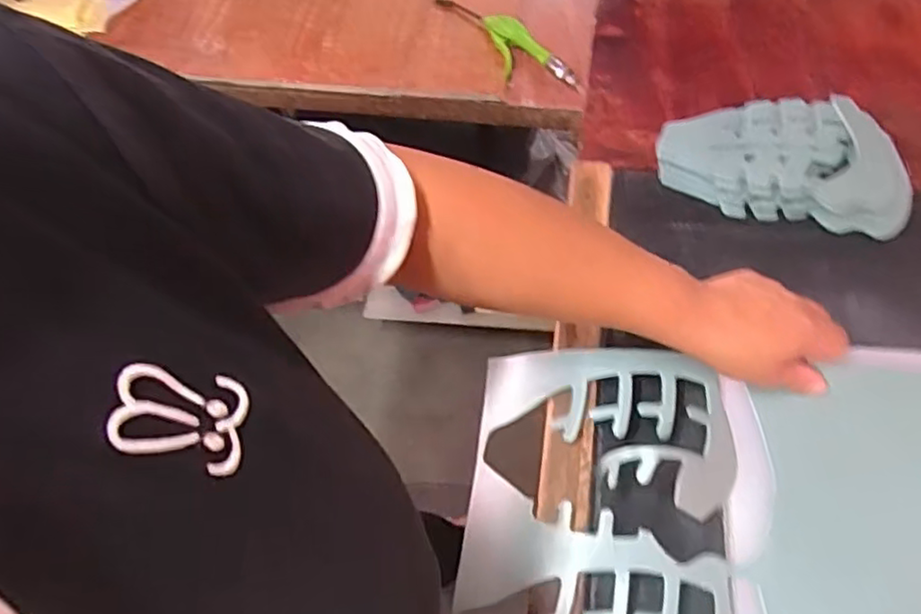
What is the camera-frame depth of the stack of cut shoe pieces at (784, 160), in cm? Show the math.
Edges: (655, 145), (912, 185)
Real size parallel to the image plane: about 22.7 cm
Size in pixels = sqrt((912 - 655)^2 + (185 - 145)^2) = 260 px
Focal length: about 660 px
Depth = focal length * real size / size in pixels = 660 * 22.7 / 260 = 57.6 cm
